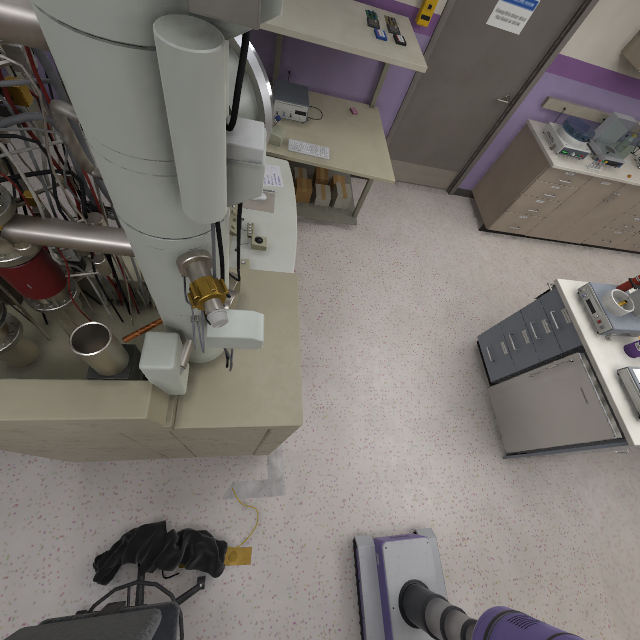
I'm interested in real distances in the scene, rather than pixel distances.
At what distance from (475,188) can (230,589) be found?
419.3 centimetres

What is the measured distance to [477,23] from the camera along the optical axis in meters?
2.40

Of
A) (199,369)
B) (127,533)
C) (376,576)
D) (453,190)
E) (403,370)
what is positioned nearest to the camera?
(199,369)

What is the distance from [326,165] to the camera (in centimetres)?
231.7

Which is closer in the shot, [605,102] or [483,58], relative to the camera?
[483,58]

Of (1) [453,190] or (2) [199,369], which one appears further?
(1) [453,190]

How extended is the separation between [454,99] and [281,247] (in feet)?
7.63

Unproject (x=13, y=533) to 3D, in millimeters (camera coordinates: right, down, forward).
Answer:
(-1526, 1063, 1609)

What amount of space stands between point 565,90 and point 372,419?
3.29m

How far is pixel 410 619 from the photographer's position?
1.60 meters

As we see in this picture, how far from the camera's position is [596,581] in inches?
86.08

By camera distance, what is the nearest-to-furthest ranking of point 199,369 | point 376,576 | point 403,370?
point 199,369
point 376,576
point 403,370

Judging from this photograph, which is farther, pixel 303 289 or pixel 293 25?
pixel 303 289

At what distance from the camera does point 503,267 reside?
11.243ft

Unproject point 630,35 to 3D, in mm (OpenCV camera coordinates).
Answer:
(2394, -2194, 2492)

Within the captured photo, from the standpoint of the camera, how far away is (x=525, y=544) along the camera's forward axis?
2184mm

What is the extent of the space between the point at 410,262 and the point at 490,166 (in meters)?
1.50

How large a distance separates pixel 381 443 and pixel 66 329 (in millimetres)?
1938

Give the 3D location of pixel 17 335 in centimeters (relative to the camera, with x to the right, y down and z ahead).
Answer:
(-77.0, 3.9, 82.3)

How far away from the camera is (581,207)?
10.703ft

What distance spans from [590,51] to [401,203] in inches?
70.87

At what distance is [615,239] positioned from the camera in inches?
148.02

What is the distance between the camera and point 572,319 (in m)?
1.95
